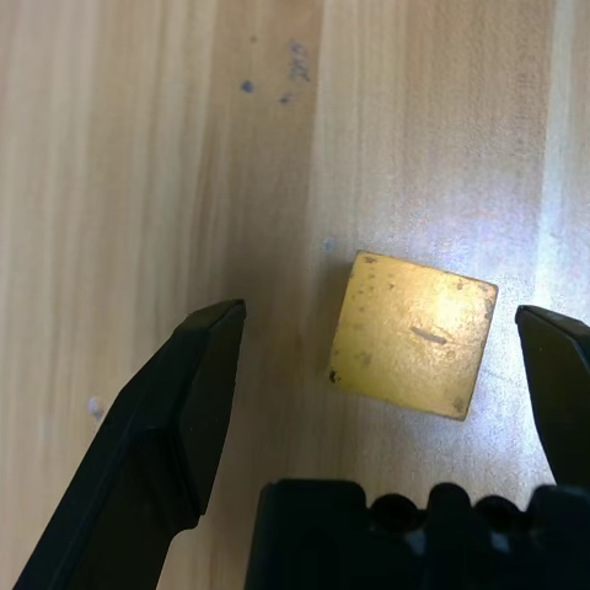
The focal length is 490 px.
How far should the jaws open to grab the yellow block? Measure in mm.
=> Approx. 36 millimeters.
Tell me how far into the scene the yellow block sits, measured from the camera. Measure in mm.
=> Approx. 121 millimeters.
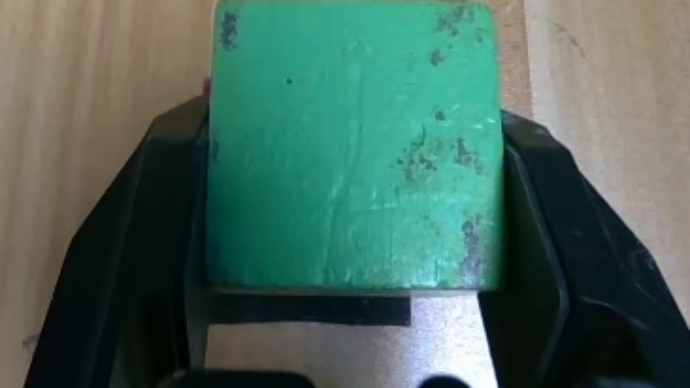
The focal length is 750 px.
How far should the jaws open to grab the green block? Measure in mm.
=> Approx. 39 millimeters.
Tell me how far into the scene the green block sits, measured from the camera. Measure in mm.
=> Approx. 99 millimeters.
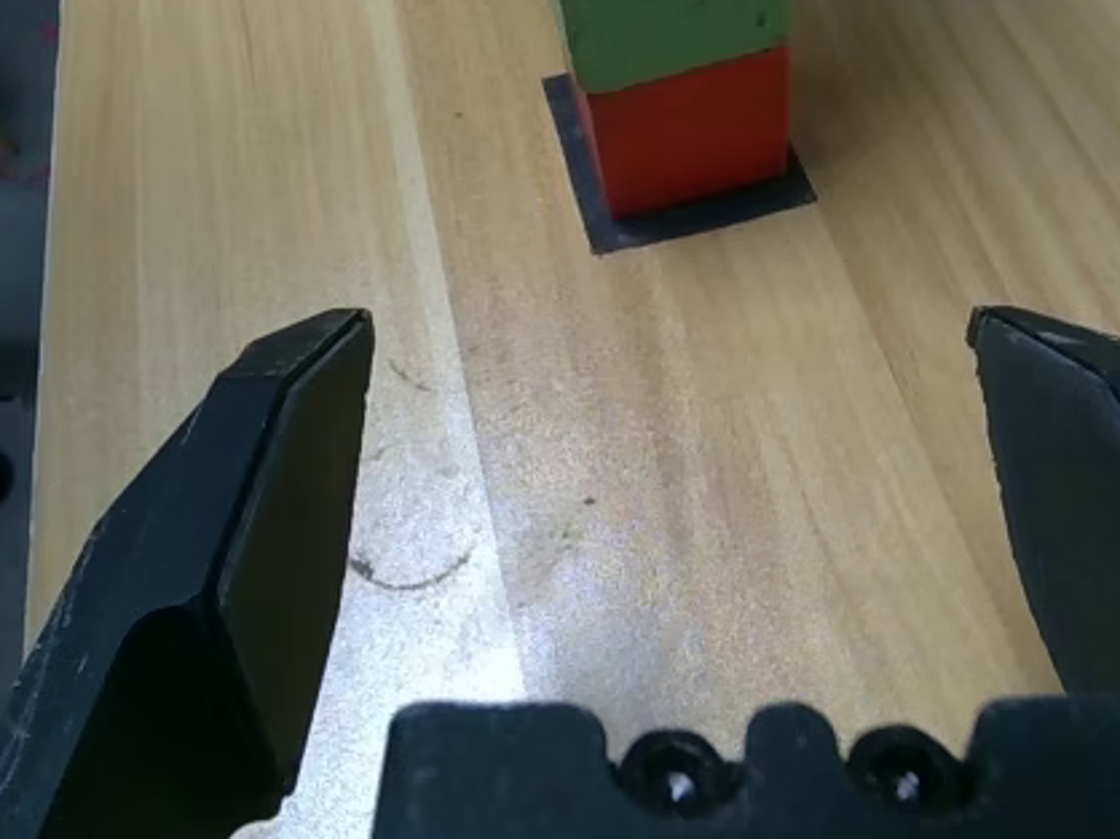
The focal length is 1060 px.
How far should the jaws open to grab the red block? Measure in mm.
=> Approx. 39 millimeters.
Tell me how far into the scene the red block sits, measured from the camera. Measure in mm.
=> Approx. 208 millimeters.
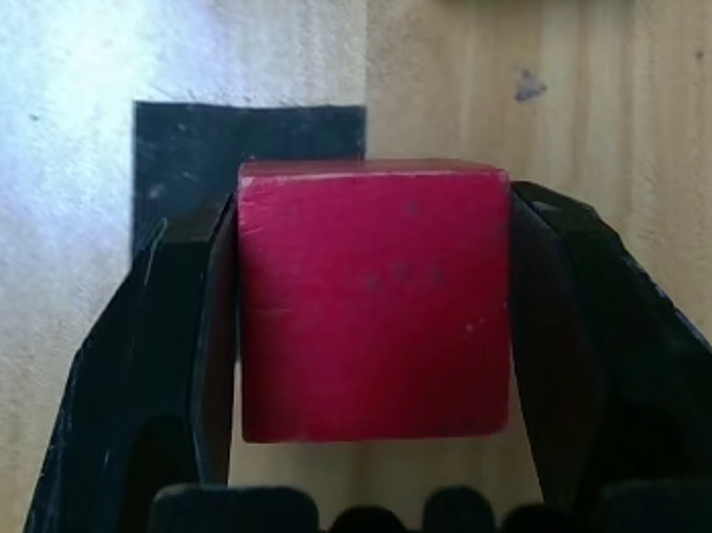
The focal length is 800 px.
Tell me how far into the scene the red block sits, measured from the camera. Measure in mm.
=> Approx. 114 millimeters.
